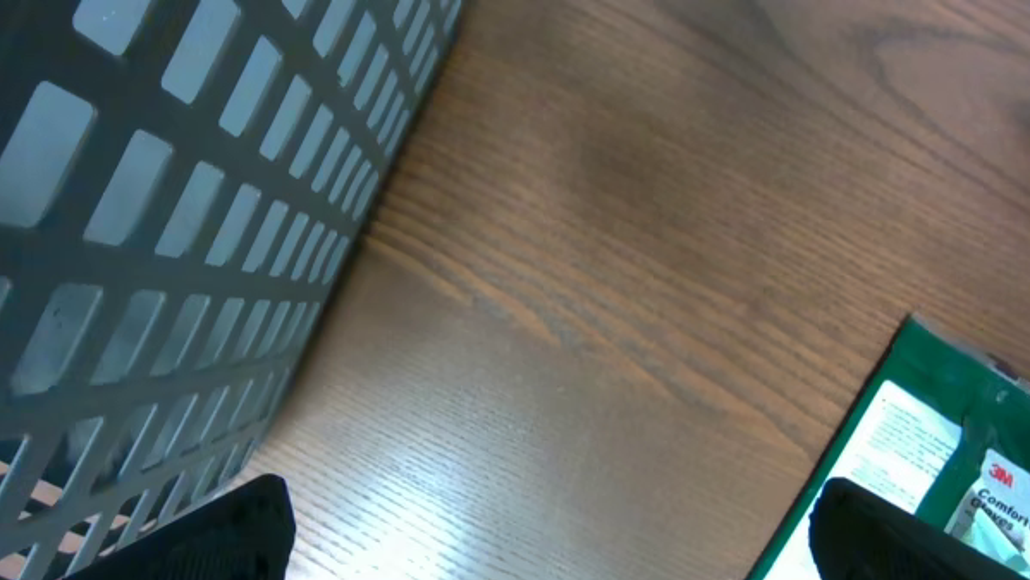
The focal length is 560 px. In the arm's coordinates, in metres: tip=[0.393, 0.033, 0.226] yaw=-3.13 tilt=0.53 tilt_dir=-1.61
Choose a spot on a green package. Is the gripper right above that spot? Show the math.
Green package: at (958, 441)
Where the gripper would land: (531, 398)
Offset right in the picture: about 0.249 m
Offset up in the picture: about -0.022 m
Picture right, in the arm's axes = (cos(yaw), sin(yaw)) = (cos(-3.13), sin(-3.13)) = (-1.000, -0.012)
Picture up, in the arm's axes = (-sin(yaw), cos(yaw)) = (0.012, -1.000)
Move = offset right * picture right + offset up * picture up = 0.249 * (-1.000, -0.012) + (-0.022) * (0.012, -1.000) = (-0.249, 0.019) m
Target = tip + move = (0.393, 0.033) + (-0.249, 0.019) = (0.144, 0.052) m
Length of the move = sqrt((-0.249)^2 + 0.019^2) = 0.250 m
Lined up (within 0.02 m)? 0.250 >= 0.02, so no
